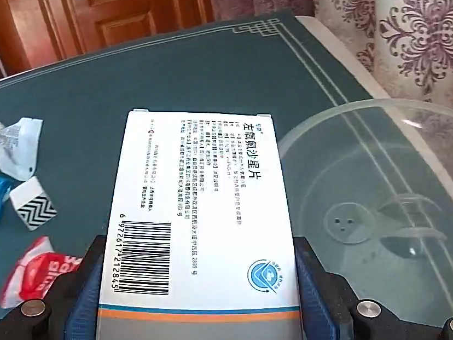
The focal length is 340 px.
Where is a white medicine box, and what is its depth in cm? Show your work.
Location: (199, 220)
Edges: (107, 235), (293, 243)
Size in the image = √((293 − 107)² + (243 − 235)²) = 186 px
Real size ≈ 6.2 cm
Depth = focal length × real size / size in the image = 340 × 6.2 / 186 = 11.3 cm
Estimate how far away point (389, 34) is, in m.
0.29
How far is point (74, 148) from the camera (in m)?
0.36
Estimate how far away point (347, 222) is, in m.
0.22
